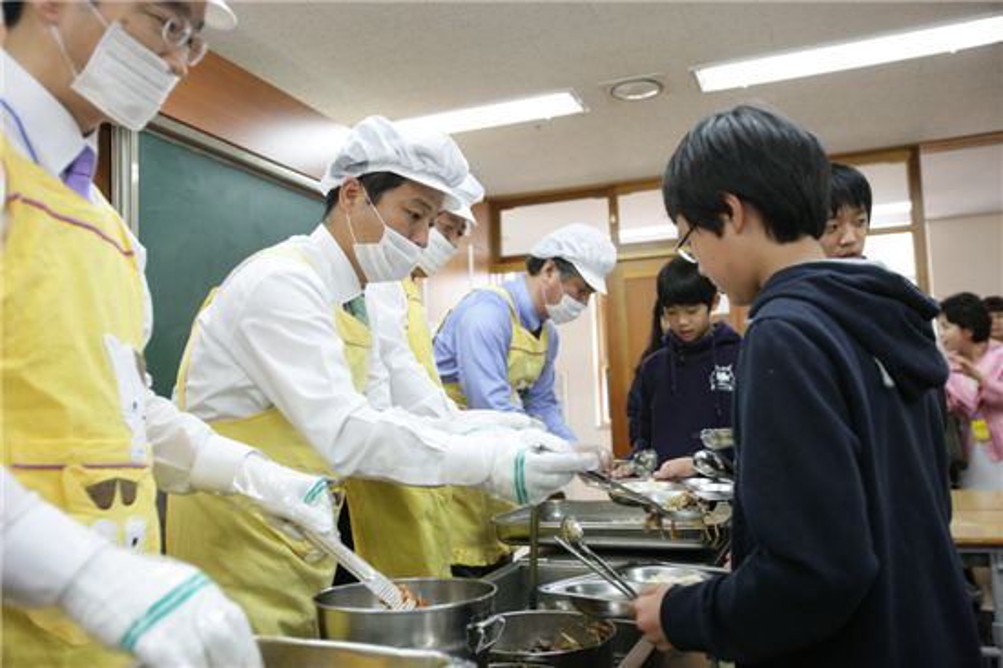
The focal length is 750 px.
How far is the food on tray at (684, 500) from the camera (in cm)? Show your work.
Opposite edges: (666, 503), (702, 502)
Physical size ≈ 8.5 cm
Size in pixels = √((702 - 666)² + (503 - 502)²) = 36 px
Depth = focal length × physical size / size in pixels = 750 × 8.5 / 36 = 177.1 cm
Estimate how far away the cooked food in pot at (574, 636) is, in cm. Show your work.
Opposite edges: (532, 643), (610, 634)
Physical size ≈ 13.3 cm
Size in pixels = √((610 - 532)² + (643 - 634)²) = 79 px
Depth = focal length × physical size / size in pixels = 750 × 13.3 / 79 = 126.3 cm
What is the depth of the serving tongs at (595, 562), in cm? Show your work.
Opposite edges: (563, 519), (632, 599)
Physical size ≈ 18.9 cm
Size in pixels = √((632 - 563)² + (599 - 519)²) = 106 px
Depth = focal length × physical size / size in pixels = 750 × 18.9 / 106 = 133.7 cm
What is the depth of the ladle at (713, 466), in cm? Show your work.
Opposite edges: (692, 457), (734, 473)
Physical size ≈ 11.6 cm
Size in pixels = √((734 - 692)² + (473 - 457)²) = 45 px
Depth = focal length × physical size / size in pixels = 750 × 11.6 / 45 = 193.3 cm
